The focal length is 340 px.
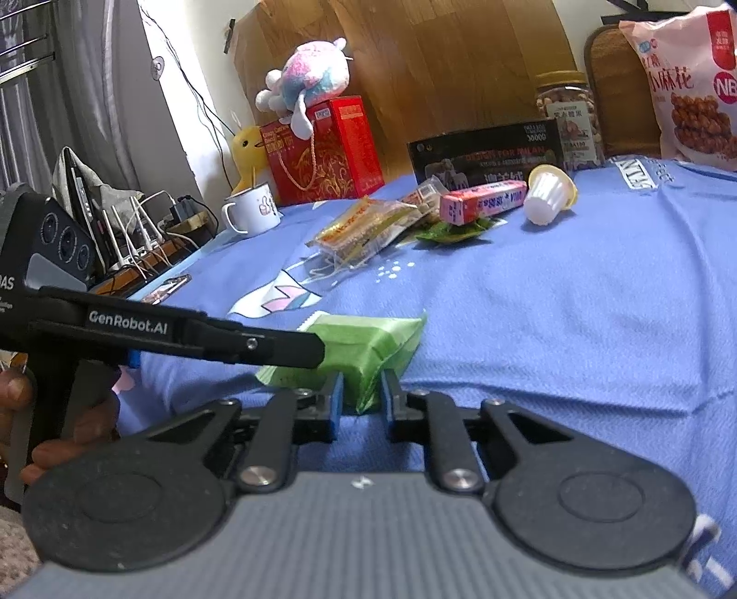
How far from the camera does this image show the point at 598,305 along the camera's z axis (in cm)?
15.4

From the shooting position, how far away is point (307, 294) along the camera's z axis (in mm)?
298

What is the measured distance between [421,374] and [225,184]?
93.3cm

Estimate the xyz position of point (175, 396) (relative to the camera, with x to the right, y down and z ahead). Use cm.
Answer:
(-13.9, 7.7, 22.4)

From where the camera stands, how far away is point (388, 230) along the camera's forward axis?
0.301 metres

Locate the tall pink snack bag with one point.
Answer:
(687, 88)

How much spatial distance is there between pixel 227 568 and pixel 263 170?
0.768 meters

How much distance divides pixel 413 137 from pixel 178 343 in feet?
2.073

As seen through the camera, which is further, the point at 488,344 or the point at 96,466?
the point at 488,344

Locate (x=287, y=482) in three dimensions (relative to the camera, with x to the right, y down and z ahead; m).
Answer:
(-0.013, 0.034, 0.054)

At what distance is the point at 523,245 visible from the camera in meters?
0.241

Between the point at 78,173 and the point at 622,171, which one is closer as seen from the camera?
the point at 622,171

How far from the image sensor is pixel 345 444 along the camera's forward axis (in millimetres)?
135

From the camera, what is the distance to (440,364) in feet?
0.542

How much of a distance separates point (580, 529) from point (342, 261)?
28.3 cm

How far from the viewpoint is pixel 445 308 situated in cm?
20.8

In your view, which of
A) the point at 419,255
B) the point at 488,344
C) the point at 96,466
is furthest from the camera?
the point at 419,255

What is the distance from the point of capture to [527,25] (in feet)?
1.249

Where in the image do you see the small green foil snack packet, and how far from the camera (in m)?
[364, 343], 0.150 m
